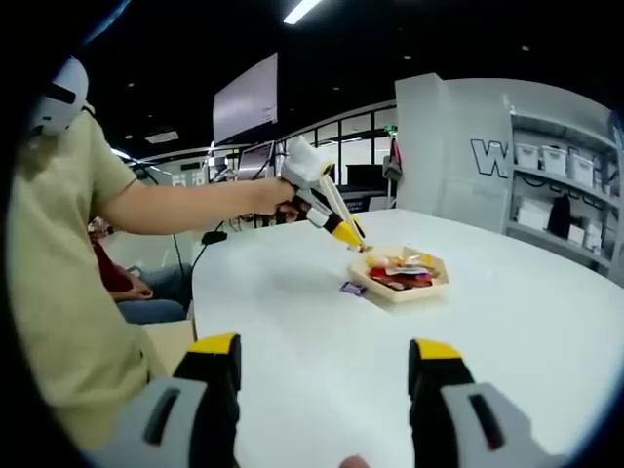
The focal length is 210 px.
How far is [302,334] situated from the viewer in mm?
261

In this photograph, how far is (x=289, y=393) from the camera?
171 mm

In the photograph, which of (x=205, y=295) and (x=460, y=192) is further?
(x=460, y=192)

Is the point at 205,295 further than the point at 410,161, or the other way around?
the point at 410,161

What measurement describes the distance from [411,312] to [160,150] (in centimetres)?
647.5

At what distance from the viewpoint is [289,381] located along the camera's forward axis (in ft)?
0.609

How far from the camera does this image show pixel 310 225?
82.6 cm

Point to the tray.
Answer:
(435, 283)

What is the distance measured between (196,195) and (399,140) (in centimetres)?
284.6

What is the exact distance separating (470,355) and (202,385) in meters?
0.291

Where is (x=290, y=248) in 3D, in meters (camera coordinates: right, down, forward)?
(-0.092, 0.007, 0.587)

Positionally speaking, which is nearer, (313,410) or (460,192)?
(313,410)

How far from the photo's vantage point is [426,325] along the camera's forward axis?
0.864 feet

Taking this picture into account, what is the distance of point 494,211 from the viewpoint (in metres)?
1.730

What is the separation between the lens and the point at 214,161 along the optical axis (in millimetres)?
4376

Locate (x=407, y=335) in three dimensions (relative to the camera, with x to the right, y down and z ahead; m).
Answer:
(0.118, 0.125, 0.248)

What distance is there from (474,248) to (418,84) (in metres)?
2.723

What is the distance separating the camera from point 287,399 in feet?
0.536
